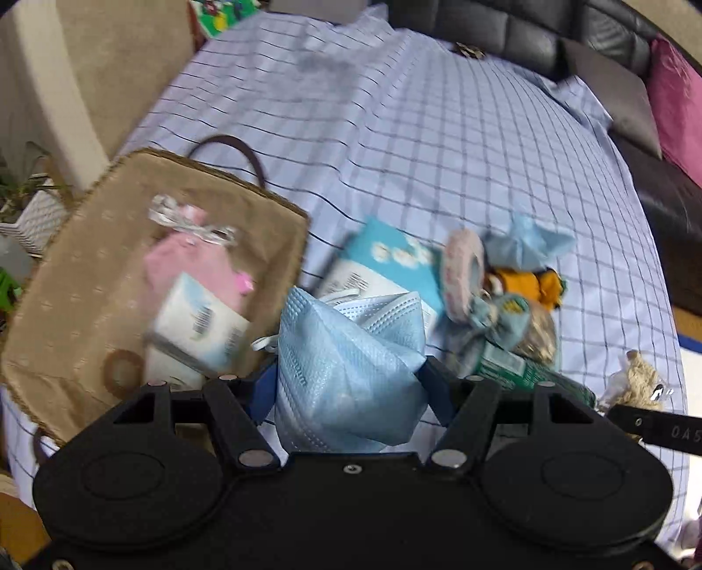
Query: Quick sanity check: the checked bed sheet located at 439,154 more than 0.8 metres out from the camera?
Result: nope
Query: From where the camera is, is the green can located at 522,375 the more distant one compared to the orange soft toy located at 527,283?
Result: nope
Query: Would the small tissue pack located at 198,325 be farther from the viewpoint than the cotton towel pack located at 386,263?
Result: nope
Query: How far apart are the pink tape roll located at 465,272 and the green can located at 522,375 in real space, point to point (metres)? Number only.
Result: 0.107
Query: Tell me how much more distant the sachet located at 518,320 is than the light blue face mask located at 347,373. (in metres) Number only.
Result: 0.133
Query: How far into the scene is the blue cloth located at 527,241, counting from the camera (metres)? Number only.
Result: 0.294
